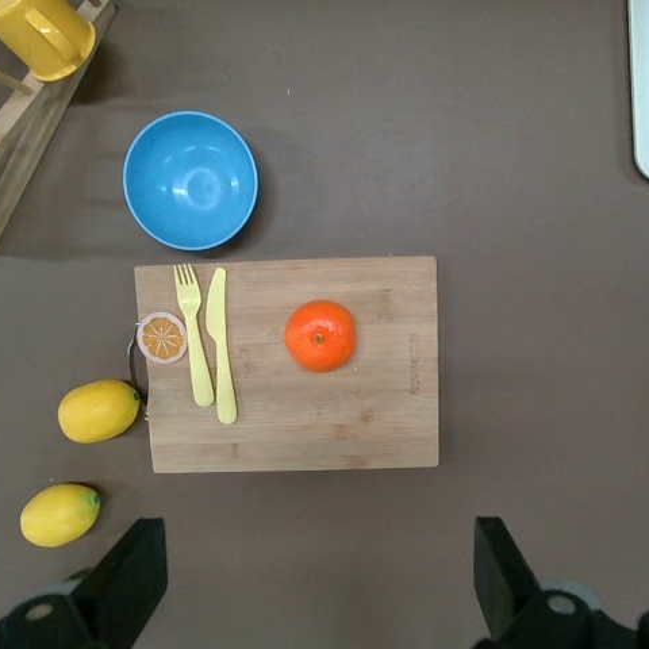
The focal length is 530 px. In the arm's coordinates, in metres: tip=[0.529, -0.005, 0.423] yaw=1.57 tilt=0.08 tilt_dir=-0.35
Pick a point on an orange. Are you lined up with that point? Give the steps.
Orange: at (321, 330)
Spot straight below the gripper: (355, 328)
Gap right in the image ≈ -0.033 m
Gap up in the image ≈ 0.002 m
Image right, in the arm's axes = (cos(yaw), sin(yaw)) = (cos(1.57), sin(1.57)) = (0.001, 1.000)
Image up, in the arm's axes = (-sin(yaw), cos(yaw)) = (-1.000, 0.001)
Move = gap right * image right + gap up * image up = -0.033 * (0.001, 1.000) + 0.002 * (-1.000, 0.001) = (-0.002, -0.033) m
Target = tip + move = (0.529, -0.005) + (-0.002, -0.033) = (0.527, -0.038) m
Length of the move = sqrt((-0.002)^2 + (-0.033)^2) = 0.033 m
Lined up (within 0.02 m)? 0.033 >= 0.02, so no
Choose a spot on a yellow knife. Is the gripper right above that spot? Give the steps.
Yellow knife: at (217, 303)
Spot straight below the gripper: (355, 328)
Gap right in the image ≈ -0.150 m
Gap up in the image ≈ 0.026 m
Image right, in the arm's axes = (cos(yaw), sin(yaw)) = (cos(1.57), sin(1.57)) = (0.001, 1.000)
Image up, in the arm's axes = (-sin(yaw), cos(yaw)) = (-1.000, 0.001)
Move = gap right * image right + gap up * image up = -0.150 * (0.001, 1.000) + 0.026 * (-1.000, 0.001) = (-0.026, -0.150) m
Target = tip + move = (0.529, -0.005) + (-0.026, -0.150) = (0.503, -0.155) m
Length of the move = sqrt((-0.026)^2 + (-0.150)^2) = 0.152 m
Lined up (within 0.02 m)? 0.152 >= 0.02, so no
